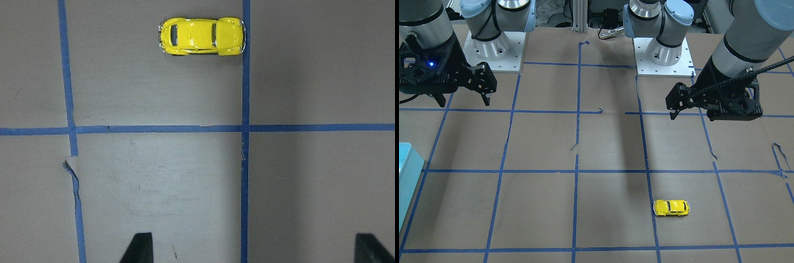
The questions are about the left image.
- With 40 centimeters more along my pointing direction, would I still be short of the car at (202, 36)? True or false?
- false
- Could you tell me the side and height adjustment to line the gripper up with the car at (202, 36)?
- 4.1 centimeters left, then 13.7 centimeters up
